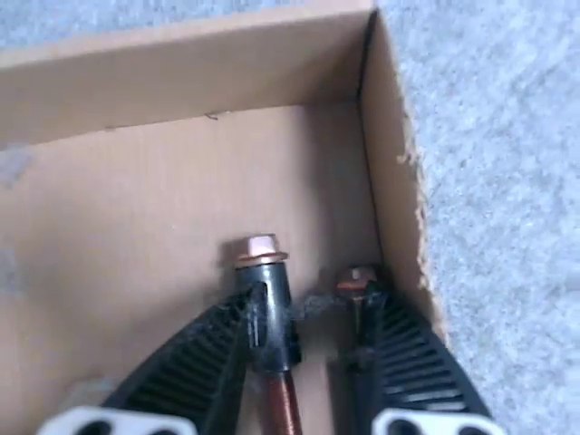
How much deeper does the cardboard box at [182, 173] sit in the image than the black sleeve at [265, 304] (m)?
0.037 metres
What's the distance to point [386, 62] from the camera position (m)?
0.112 metres
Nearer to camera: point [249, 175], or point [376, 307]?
Point [376, 307]
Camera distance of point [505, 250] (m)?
0.142 metres
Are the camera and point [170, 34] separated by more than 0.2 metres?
No
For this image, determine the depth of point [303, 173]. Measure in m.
0.153 metres
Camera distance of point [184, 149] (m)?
0.159 metres
